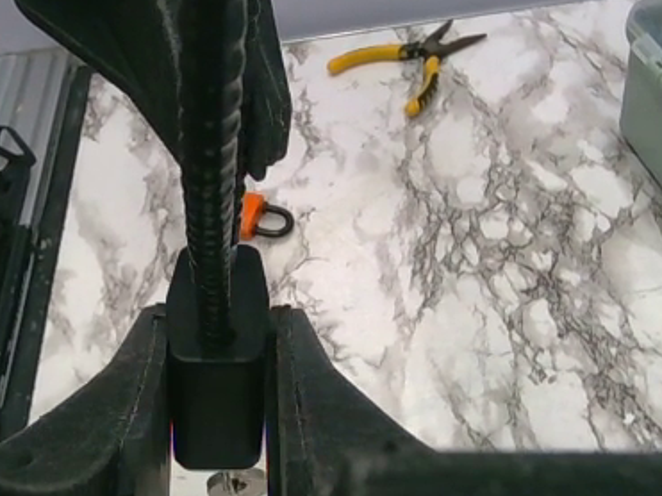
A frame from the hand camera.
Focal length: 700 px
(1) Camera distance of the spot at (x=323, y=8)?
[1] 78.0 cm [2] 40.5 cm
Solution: 1
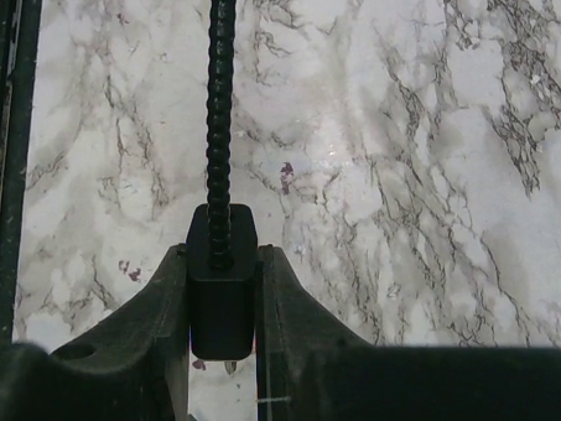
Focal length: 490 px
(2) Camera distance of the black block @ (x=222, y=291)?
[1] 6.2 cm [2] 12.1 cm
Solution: 2
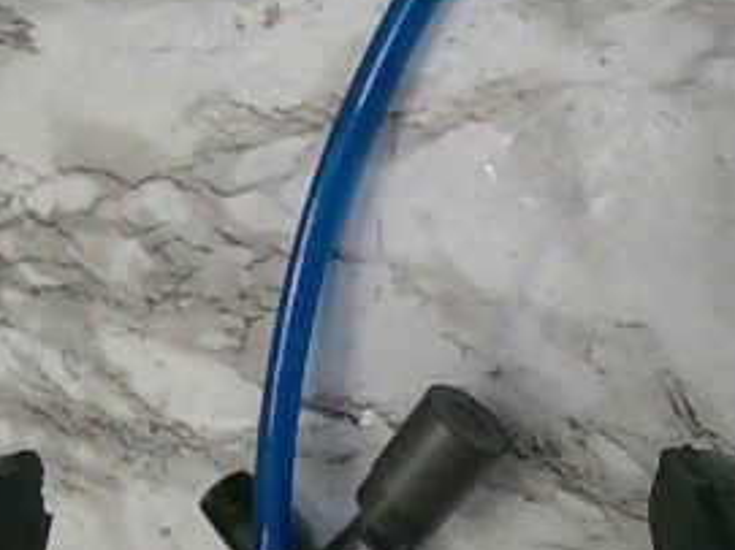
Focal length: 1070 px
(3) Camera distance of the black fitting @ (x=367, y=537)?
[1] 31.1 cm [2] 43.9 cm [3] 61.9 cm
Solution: 1
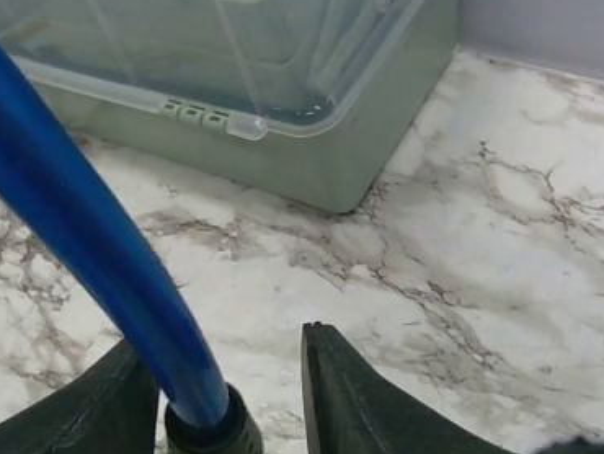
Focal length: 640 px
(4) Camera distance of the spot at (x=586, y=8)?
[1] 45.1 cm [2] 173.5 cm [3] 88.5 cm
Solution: 1
